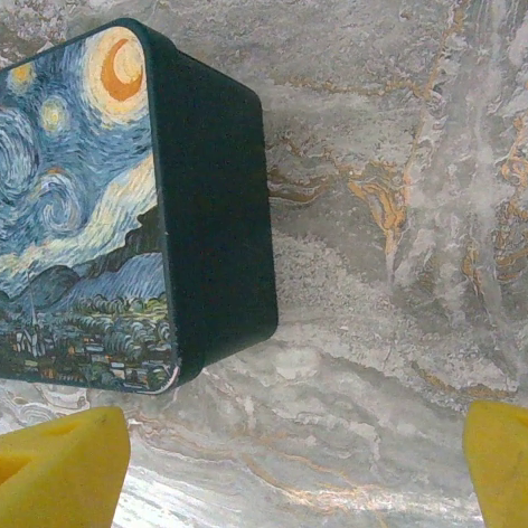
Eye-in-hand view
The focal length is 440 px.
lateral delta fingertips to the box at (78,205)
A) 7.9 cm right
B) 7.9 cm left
B)
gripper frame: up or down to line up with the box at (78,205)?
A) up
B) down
A)
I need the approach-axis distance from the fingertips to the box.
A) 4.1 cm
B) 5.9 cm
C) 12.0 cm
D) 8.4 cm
D)
